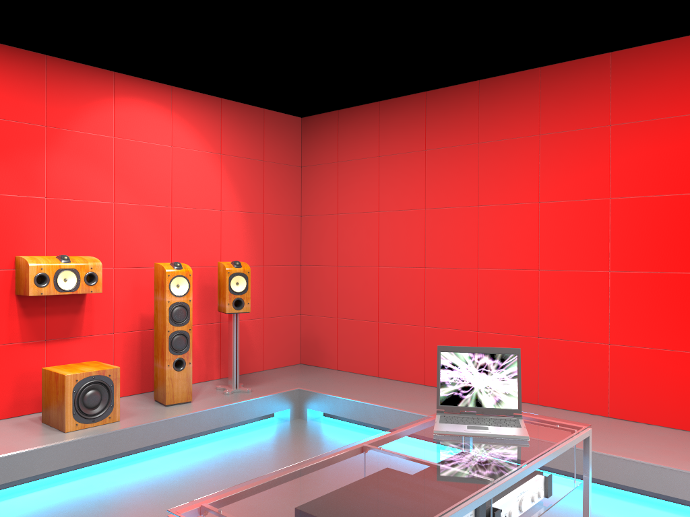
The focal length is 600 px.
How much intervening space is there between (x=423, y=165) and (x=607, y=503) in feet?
9.53

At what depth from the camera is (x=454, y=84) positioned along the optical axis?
4.89 metres

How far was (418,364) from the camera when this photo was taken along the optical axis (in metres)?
5.12

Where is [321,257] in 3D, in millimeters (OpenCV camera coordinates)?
(-235, -10, 5878)

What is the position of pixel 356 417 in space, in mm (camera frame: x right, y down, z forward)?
(89, 1204, 4533)

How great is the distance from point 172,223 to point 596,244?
3277 mm

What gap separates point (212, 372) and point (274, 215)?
159cm

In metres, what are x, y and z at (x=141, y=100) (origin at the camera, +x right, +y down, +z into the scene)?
(-1.61, -1.25, 4.73)

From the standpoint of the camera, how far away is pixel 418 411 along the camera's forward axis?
166 inches

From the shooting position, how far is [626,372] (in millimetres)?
4015

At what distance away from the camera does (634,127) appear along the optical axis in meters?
3.98

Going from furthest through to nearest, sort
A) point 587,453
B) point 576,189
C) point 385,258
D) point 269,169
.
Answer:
point 269,169, point 385,258, point 576,189, point 587,453

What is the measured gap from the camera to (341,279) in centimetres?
570

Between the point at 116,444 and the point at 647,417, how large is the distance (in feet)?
11.3

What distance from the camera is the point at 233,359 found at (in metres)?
4.81

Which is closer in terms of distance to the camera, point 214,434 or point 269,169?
point 214,434

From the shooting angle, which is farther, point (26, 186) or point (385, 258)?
point (385, 258)

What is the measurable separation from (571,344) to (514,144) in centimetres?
154

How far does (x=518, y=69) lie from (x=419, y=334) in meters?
2.27

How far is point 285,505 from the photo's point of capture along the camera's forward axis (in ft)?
5.18

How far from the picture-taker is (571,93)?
426cm

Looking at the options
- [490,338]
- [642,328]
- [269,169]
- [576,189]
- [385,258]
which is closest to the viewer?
[642,328]

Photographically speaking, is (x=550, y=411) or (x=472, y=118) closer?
(x=550, y=411)
